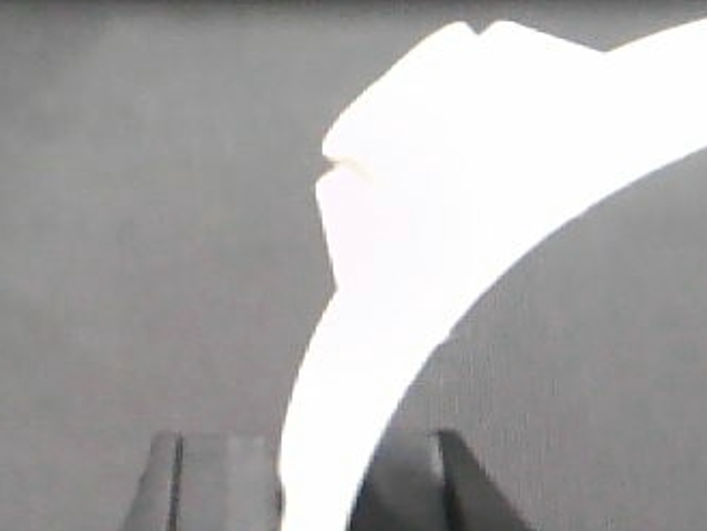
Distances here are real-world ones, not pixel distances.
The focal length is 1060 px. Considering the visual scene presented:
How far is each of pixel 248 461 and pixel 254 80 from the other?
644 mm

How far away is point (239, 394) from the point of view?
498mm

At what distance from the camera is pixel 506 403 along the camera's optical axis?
1.585ft

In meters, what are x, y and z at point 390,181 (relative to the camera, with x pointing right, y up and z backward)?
(0.004, 0.009, -0.119)

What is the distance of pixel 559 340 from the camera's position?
517 mm

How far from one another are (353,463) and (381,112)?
5.1 cm

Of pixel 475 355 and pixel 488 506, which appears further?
pixel 475 355

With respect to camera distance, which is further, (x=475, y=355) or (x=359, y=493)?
(x=475, y=355)

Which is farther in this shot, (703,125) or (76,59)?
(76,59)

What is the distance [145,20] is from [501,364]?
1.458 ft

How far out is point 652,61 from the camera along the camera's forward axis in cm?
11.4

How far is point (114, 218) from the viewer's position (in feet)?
1.996

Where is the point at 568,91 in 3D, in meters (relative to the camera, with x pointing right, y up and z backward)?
(0.023, 0.019, -0.114)

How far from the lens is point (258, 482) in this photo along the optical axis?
0.328 feet

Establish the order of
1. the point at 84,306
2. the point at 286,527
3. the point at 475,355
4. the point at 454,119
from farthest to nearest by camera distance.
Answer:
the point at 84,306, the point at 475,355, the point at 454,119, the point at 286,527

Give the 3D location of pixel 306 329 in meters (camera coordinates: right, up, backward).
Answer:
(-0.024, -0.032, -0.532)

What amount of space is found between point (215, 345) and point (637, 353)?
201 millimetres

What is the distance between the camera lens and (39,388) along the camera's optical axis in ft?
1.654

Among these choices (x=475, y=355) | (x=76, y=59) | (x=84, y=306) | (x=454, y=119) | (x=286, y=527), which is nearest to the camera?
(x=286, y=527)

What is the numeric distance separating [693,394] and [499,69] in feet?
1.301

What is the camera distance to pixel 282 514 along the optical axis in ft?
0.315

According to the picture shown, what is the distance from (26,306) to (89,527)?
152 millimetres

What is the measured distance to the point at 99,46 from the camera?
77.4 cm
